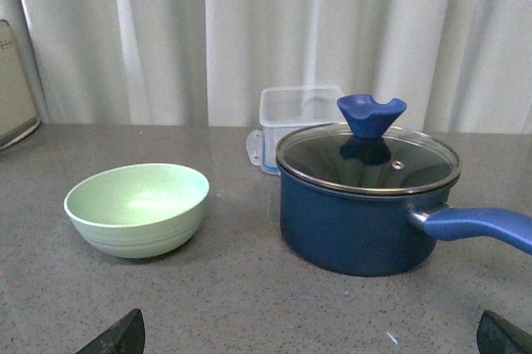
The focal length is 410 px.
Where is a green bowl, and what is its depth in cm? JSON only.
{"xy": [136, 211], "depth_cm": 43.7}
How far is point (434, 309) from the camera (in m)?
0.32
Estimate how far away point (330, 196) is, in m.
0.32
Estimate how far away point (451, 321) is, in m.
0.31
